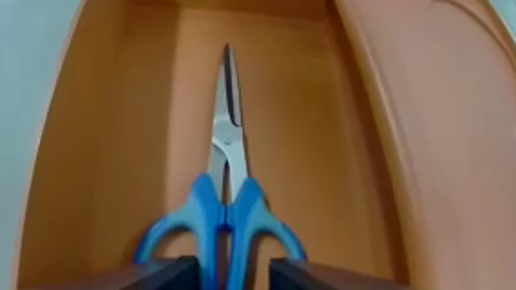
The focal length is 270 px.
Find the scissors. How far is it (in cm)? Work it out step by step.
Pixel: (207, 216)
Endpoints: (142, 240), (263, 197)
Size in pixels = sqrt((263 - 142)**2 + (240 - 197)**2) = 128 px
Actual size ~ 6.2 cm
Depth = focal length * actual size / size in pixels = 270 * 6.2 / 128 = 13.1 cm
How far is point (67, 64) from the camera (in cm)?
9.4
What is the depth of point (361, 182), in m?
0.147
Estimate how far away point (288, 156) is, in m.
0.147
